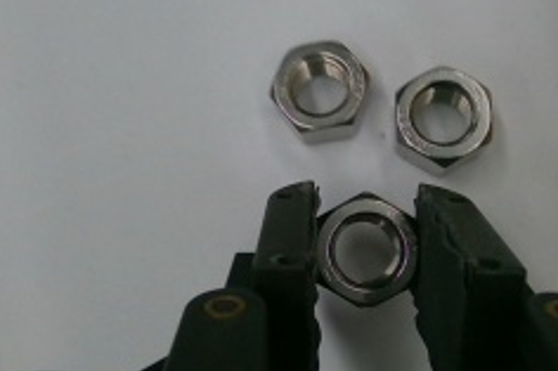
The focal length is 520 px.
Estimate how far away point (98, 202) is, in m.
0.131
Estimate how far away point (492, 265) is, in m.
0.072
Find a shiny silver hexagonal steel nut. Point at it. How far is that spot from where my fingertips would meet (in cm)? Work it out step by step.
Where the fingertips would meet: pixel (354, 216), depth ≈ 11.2 cm
Shiny silver hexagonal steel nut: pixel (315, 60), depth ≈ 12.3 cm
Forward = object depth - fingertip depth = 12.3 - 11.2 = 1.1 cm
Right of the fingertips ≈ -0.8 cm
Down from the fingertips ≈ -3.7 cm
Distance = √(forward² + right² + down²) = √(1.1² + (-0.8)² + (-3.7)²) = 3.9 cm
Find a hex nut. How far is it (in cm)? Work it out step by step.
Pixel: (365, 209)
Edge pixels: (341, 297), (392, 206)
Apparent size = √((392 - 341)² + (297 - 206)²) = 104 px
Real size ≈ 1.9 cm
Distance = focal length · real size / apparent size = 520 · 1.9 / 104 = 9.5 cm
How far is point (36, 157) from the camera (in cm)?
13.5
